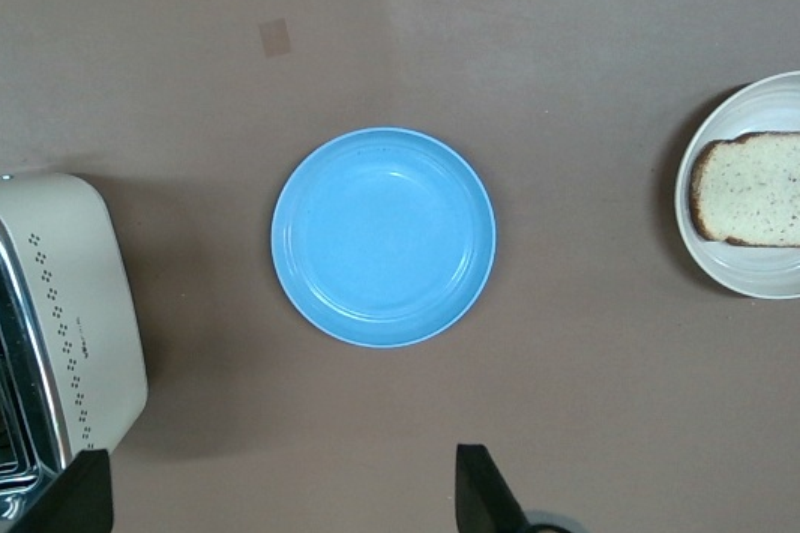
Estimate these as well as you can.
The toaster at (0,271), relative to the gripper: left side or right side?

left

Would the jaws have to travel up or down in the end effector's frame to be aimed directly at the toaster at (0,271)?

up

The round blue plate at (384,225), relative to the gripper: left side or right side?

right

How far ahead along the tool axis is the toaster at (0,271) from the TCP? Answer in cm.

roughly 20.4 cm

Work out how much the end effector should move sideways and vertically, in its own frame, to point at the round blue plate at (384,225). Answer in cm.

right by 6.4 cm, then up by 4.2 cm

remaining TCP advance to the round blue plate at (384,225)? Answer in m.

roughly 0.371 m

